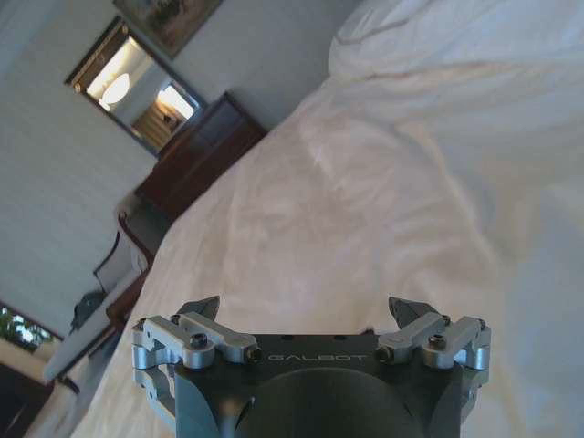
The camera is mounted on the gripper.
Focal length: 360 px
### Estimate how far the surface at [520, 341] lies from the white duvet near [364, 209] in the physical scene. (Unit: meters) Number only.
0.273

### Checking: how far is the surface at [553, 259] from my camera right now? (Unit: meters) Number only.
0.240

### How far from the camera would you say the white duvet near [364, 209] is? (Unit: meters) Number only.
0.477

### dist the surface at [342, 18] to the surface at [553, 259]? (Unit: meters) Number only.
3.411

